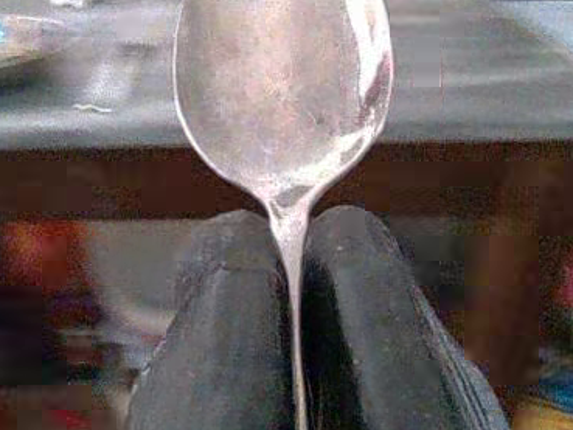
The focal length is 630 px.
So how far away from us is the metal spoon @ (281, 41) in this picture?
roughly 113 millimeters
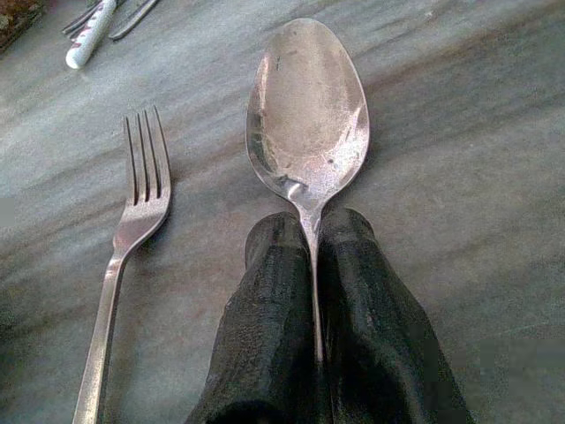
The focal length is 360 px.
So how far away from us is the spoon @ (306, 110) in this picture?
roughly 122 millimeters
